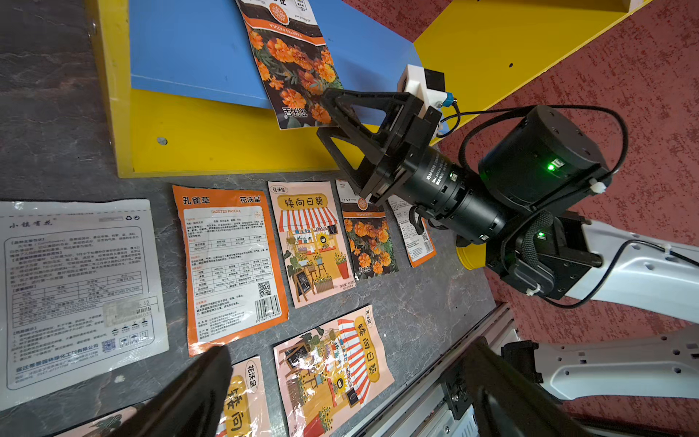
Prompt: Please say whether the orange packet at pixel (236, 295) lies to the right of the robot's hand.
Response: no

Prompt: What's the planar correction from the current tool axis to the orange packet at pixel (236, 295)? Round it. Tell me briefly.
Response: Move the gripper 13 cm left and 12 cm down.

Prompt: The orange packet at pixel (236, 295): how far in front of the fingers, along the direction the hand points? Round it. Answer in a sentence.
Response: Counting only the direction the gripper points, the orange packet at pixel (236, 295) is ahead of the jaw tips by 15 cm.

